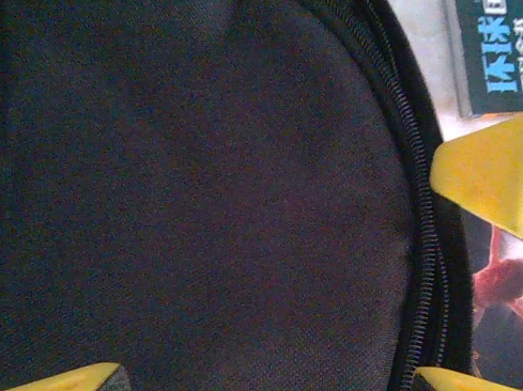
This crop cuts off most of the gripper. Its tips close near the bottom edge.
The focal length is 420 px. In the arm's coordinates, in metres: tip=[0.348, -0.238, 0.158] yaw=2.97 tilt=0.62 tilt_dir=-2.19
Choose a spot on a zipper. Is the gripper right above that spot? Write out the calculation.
Zipper: at (425, 295)
Going straight down, the gripper lands at: (218, 341)
Error right in the picture ≈ 0.072 m
Error up in the picture ≈ 0.018 m
Picture right, in the arm's axes = (cos(yaw), sin(yaw)) = (cos(2.97), sin(2.97)) = (-0.985, 0.171)
Picture up, in the arm's axes = (-sin(yaw), cos(yaw)) = (-0.171, -0.985)
Move = error right × picture right + error up × picture up = 0.072 × (-0.985, 0.171) + 0.018 × (-0.171, -0.985) = (-0.074, -0.005) m
Target = tip + move = (0.348, -0.238) + (-0.074, -0.005) = (0.274, -0.243) m
Length of the move = √((-0.074)² + (-0.005)²) = 0.074 m
Lined up (within 0.02 m)? 0.074 ≥ 0.02, so no
